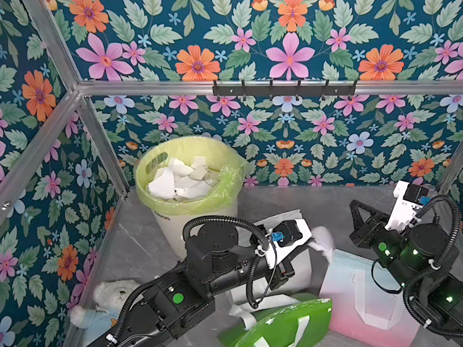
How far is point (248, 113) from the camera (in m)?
1.034
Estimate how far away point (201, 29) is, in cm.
83.8
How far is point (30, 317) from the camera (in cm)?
80.8
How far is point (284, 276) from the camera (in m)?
0.521
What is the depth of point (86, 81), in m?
0.949
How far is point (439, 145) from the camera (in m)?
1.136
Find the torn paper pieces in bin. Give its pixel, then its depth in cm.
(195, 180), 90.7 cm
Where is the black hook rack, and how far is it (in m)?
(268, 91), 0.938 m
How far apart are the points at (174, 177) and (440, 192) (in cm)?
96.6
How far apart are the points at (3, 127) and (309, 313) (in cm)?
76.7
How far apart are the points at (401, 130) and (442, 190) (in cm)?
32.7
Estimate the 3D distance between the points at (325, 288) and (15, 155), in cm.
77.2
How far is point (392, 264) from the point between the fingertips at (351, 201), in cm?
16.3
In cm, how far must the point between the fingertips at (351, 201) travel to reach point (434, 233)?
20.1
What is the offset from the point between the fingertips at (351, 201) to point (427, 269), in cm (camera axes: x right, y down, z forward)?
6.1, 10.9, -19.3
